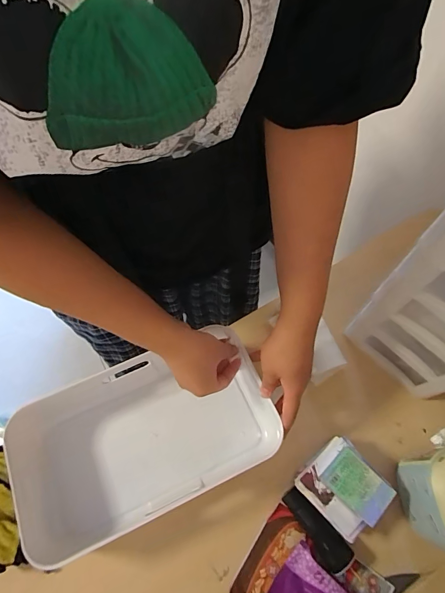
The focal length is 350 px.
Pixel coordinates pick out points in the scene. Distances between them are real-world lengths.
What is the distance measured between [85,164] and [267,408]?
0.389 metres

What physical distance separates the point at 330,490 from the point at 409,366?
20.2 centimetres

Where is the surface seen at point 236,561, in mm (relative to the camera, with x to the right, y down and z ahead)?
(16, 320, 428)

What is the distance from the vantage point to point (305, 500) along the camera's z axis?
1.416 feet

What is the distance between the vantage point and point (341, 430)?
0.491m

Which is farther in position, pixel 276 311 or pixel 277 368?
pixel 276 311

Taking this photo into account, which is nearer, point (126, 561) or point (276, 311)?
point (126, 561)

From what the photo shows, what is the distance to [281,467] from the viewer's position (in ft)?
1.555

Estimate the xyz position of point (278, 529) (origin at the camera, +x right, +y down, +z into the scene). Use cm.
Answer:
(7.0, 28.9, 44.0)

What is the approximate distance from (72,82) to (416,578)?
0.585 m

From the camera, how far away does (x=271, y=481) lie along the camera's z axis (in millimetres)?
467

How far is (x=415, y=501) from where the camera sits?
41.2cm

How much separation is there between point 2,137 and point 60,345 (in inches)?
49.45

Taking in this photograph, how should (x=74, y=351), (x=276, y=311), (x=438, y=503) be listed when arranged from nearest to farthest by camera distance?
(x=438, y=503) → (x=276, y=311) → (x=74, y=351)

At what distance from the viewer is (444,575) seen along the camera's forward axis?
1.335 feet

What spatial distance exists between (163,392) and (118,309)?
0.689 feet

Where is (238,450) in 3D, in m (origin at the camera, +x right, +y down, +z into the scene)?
(0.022, 0.208, 0.481)

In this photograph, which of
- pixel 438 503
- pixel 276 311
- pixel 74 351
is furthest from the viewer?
pixel 74 351

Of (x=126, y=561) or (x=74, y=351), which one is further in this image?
(x=74, y=351)

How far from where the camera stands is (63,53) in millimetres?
163

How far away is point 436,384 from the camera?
45.5 centimetres

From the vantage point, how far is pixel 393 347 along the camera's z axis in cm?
47.6

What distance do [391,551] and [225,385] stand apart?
28.5cm
